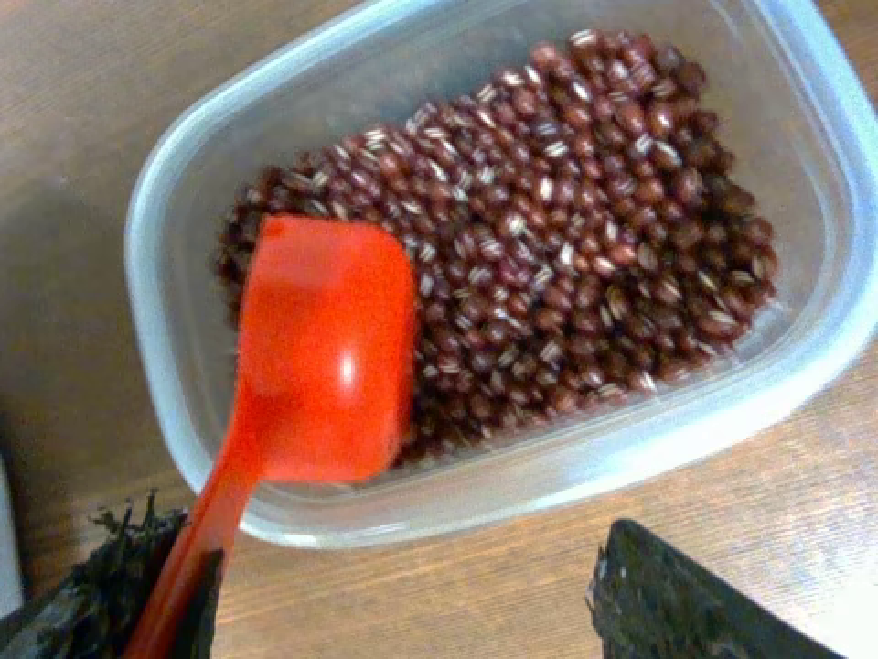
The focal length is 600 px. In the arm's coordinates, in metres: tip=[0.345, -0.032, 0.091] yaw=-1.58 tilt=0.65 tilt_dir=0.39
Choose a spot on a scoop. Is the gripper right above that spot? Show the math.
Scoop: at (326, 321)
Going straight down, the gripper lands at: (447, 518)
Offset right in the picture ≈ -0.022 m
Offset up in the picture ≈ 0.041 m
Picture right, in the arm's axes = (cos(yaw), sin(yaw)) = (cos(-1.58), sin(-1.58)) = (-0.009, -1.000)
Picture up, in the arm's axes = (-sin(yaw), cos(yaw)) = (1.000, -0.009)
Move = offset right × picture right + offset up × picture up = -0.022 × (-0.009, -1.000) + 0.041 × (1.000, -0.009) = (0.041, 0.022) m
New position = tip + move = (0.345, -0.032) + (0.041, 0.022) = (0.386, -0.010) m
Distance to move = √(0.041² + 0.022²) = 0.047 m
Lined up (within 0.02 m)? 0.047 ≥ 0.02, so no
